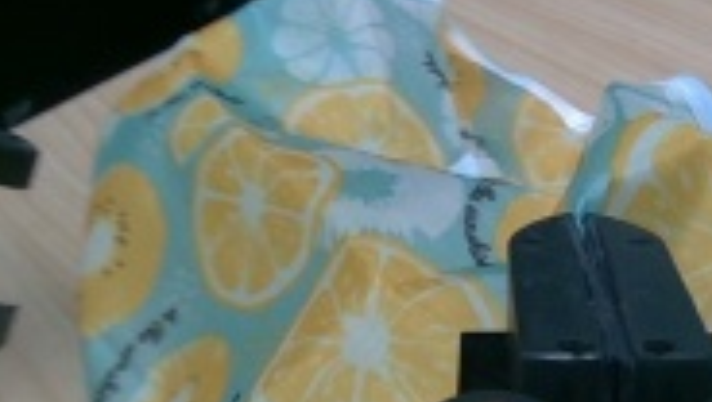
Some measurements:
- the surface at (559,48) depth estimate (inches): 18.8
- which nearer the surface at (9,214) vs the surface at (83,44): surface at (9,214)
- distance camera to the surface at (574,94) (inches): 17.4
- depth of the surface at (504,5) (inches): 20.5
- the surface at (578,48) distance to camera (inches): 18.7
- the surface at (559,48) to the surface at (83,44) straight line (inches): 32.6
